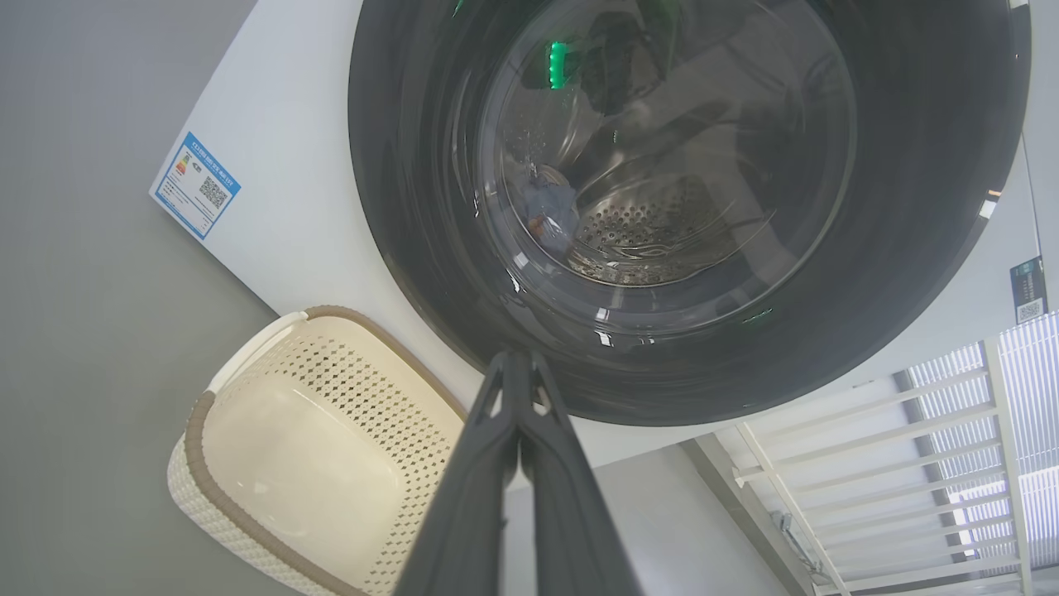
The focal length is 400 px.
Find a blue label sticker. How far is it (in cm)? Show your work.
Location: (194, 185)
Opposite edges: (169, 163), (223, 212)
Size in the image = √((223 - 169)² + (212 - 163)²) = 73 px
Actual size ≈ 7.0 cm
Distance = focal length × actual size / size in the image = 400 × 7.0 / 73 = 38.4 cm
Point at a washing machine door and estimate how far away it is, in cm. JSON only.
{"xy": [670, 181], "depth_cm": 35.8}
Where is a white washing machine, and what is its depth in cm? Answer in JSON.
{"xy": [290, 181], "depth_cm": 37.6}
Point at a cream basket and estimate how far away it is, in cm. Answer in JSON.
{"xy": [194, 430], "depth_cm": 25.5}
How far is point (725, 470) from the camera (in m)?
1.50
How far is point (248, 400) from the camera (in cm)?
41.0
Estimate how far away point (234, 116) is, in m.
0.35
